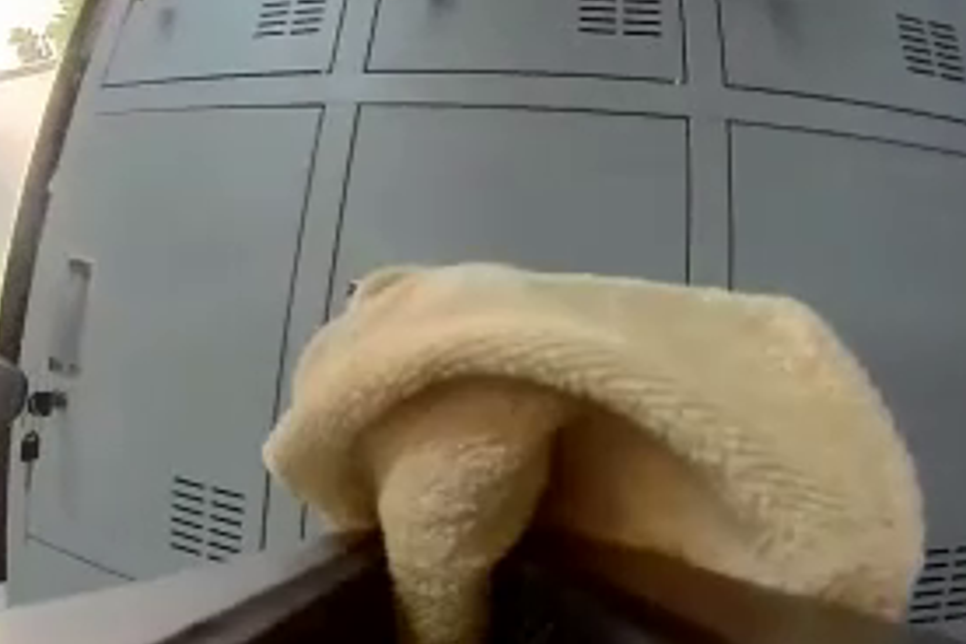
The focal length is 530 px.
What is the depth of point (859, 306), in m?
0.327
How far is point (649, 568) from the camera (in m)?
0.083
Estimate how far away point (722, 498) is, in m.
0.084
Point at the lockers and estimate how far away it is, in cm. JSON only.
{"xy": [498, 222], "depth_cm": 37.9}
